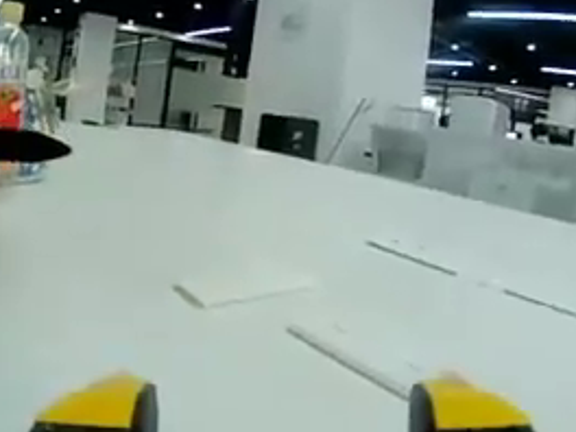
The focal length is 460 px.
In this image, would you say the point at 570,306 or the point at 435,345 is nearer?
the point at 435,345

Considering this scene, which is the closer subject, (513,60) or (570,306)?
(570,306)

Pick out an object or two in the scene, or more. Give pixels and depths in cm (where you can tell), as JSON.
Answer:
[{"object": "clear bottle", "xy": [7, 105]}, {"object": "narrow strip", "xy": [350, 358], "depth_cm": 27.0}, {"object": "flat plate", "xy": [245, 291], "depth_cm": 35.2}]

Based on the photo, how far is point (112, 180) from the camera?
69.2 centimetres

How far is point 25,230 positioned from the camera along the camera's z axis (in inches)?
15.26

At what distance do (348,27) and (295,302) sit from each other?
278.3cm

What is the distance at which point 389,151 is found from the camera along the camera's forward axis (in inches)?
105.98

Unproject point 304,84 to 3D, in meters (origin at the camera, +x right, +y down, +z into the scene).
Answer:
(0.114, -0.897, 3.045)

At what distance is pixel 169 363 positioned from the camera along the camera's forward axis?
9.30 inches

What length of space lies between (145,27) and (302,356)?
5.776 meters

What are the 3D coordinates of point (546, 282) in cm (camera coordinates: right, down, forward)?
(29.0, 8.2, 45.8)

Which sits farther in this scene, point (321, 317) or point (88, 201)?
point (88, 201)

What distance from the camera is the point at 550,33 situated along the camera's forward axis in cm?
471.2

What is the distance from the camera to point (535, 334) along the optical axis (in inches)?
12.73

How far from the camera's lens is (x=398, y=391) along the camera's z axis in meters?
0.239

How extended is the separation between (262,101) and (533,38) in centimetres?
388.6

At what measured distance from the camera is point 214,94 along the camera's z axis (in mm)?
5200

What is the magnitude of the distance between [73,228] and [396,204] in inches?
23.72
